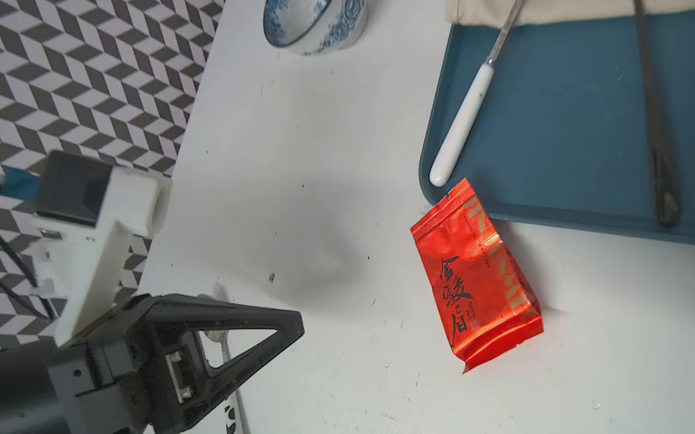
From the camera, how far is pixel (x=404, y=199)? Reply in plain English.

Pixel (x=404, y=199) has a depth from the camera of 291 mm.

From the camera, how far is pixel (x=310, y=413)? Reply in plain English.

Pixel (x=310, y=413) has a depth from the camera of 308 mm.

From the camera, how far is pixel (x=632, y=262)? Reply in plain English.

Pixel (x=632, y=262) has a depth from the camera of 171 mm.

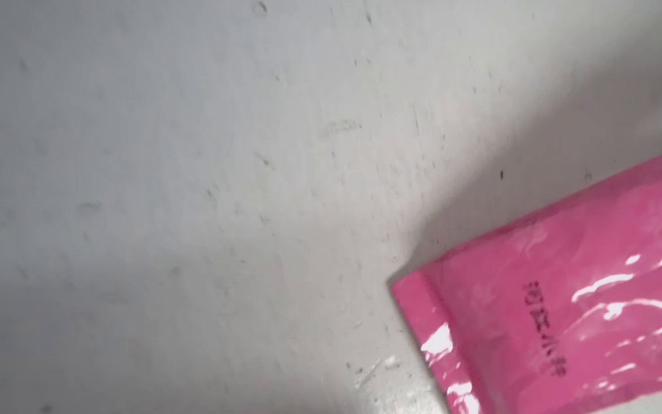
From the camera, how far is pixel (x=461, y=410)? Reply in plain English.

Pixel (x=461, y=410) has a depth from the camera of 107 mm.

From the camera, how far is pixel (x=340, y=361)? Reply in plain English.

Pixel (x=340, y=361) has a depth from the camera of 104 mm.

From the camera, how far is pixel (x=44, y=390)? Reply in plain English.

Pixel (x=44, y=390) has a depth from the camera of 86 mm.

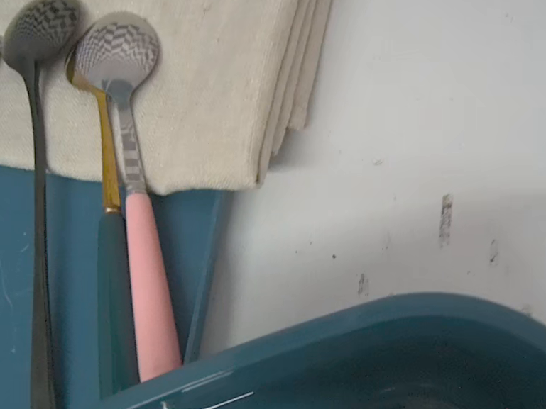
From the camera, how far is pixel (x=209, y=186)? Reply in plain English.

Pixel (x=209, y=186) has a depth from the camera of 198 mm.

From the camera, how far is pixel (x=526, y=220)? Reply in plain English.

Pixel (x=526, y=220) has a depth from the camera of 195 mm.

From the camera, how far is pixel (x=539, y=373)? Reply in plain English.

Pixel (x=539, y=373) has a depth from the camera of 120 mm.

